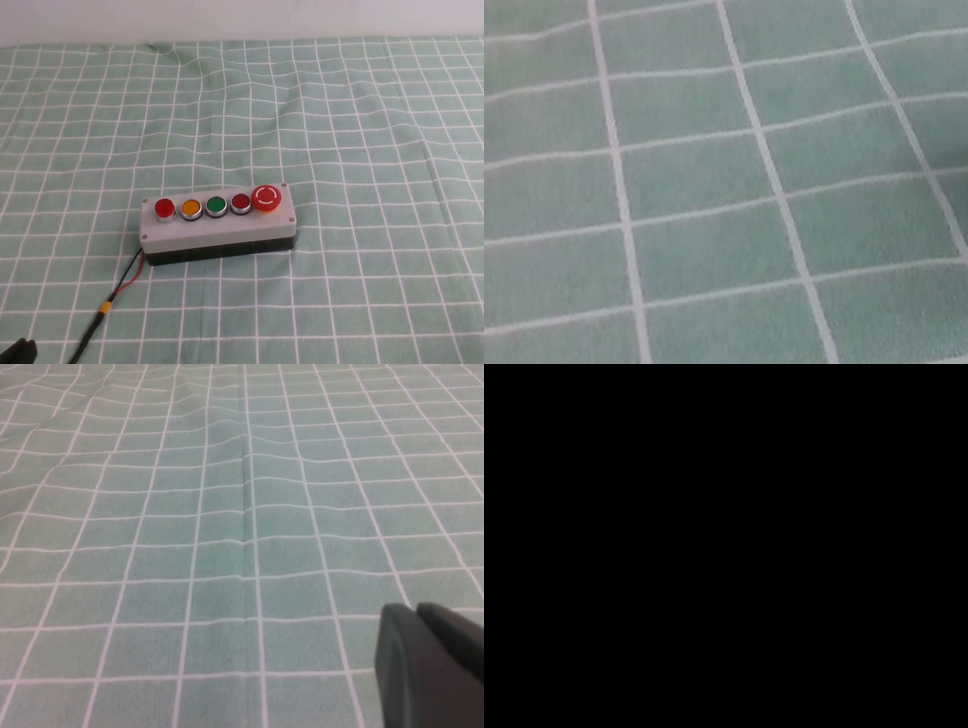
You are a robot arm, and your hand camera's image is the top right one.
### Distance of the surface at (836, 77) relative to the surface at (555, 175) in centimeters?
I get 10.5 centimeters.

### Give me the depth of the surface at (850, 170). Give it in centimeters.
Estimated at 35.2 centimeters.

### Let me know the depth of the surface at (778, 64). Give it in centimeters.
Around 40.4 centimeters.

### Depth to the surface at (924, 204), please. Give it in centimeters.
It's 33.5 centimeters away.

